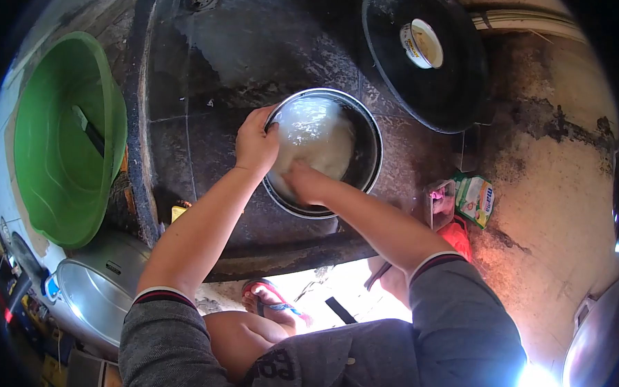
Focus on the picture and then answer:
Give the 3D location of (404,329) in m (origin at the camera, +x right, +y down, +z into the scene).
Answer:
(0.112, 0.157, 0.191)

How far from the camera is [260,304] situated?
463mm

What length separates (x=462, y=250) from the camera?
2.073 feet

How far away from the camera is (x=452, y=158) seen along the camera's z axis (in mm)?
604

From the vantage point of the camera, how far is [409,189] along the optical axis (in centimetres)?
61.7

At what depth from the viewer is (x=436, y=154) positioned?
1.939ft

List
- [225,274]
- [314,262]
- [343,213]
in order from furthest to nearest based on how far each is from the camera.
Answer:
[314,262]
[225,274]
[343,213]

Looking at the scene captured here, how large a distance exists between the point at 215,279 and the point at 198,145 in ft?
1.071

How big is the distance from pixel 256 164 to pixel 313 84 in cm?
26.6

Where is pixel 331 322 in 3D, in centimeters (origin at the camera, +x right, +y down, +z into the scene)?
(7.1, 41.0, 58.5)

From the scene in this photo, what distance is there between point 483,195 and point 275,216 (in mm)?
668

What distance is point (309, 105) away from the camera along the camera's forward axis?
1.259 feet

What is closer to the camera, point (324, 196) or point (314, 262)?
point (324, 196)

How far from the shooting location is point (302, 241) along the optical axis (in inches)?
22.41

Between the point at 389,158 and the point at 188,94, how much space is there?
53.3 cm

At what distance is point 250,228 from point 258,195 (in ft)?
0.294

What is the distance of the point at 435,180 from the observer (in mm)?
632

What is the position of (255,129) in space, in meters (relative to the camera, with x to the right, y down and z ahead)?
(-0.080, -0.095, 0.297)

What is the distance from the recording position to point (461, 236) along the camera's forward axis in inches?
23.68

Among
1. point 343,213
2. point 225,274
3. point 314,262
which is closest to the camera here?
point 343,213

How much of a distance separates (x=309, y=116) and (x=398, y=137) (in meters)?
0.281
